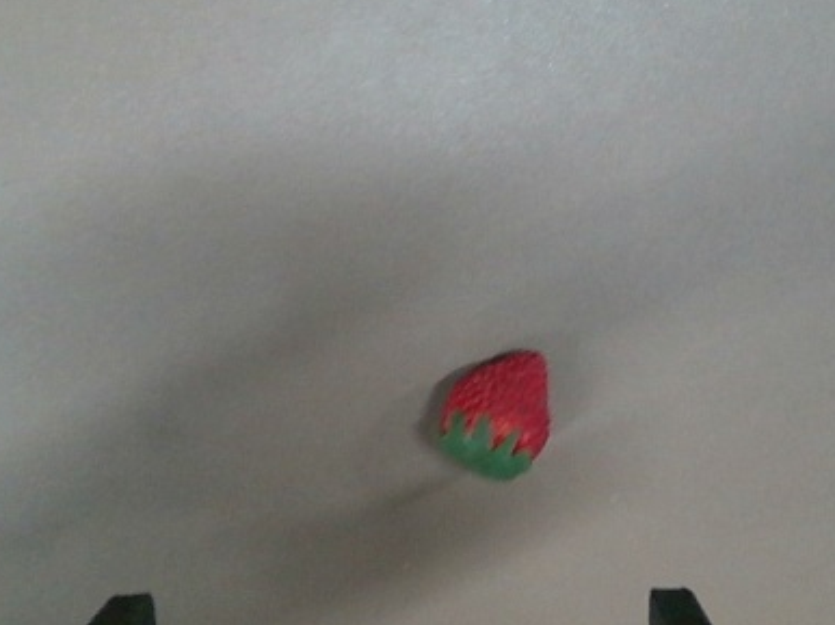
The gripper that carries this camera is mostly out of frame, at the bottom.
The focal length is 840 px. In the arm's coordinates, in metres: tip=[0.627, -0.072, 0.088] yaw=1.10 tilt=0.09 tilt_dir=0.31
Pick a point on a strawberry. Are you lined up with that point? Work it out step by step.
Strawberry: pixel (494, 420)
Spot straight below the gripper: (401, 437)
Offset right in the picture ≈ 0.026 m
Offset up in the picture ≈ 0.012 m
Picture right, in the arm's axes = (cos(yaw), sin(yaw)) = (cos(1.10), sin(1.10)) = (0.454, 0.891)
Picture up, in the arm's axes = (-sin(yaw), cos(yaw)) = (-0.891, 0.454)
Move = offset right · picture right + offset up · picture up = 0.026 · (0.454, 0.891) + 0.012 · (-0.891, 0.454) = (0.001, 0.029) m
New position = tip + move = (0.627, -0.072) + (0.001, 0.029) = (0.628, -0.043) m
Distance to move = √(0.001² + 0.029²) = 0.029 m
Lined up (within 0.02 m)? 0.029 ≥ 0.02, so no
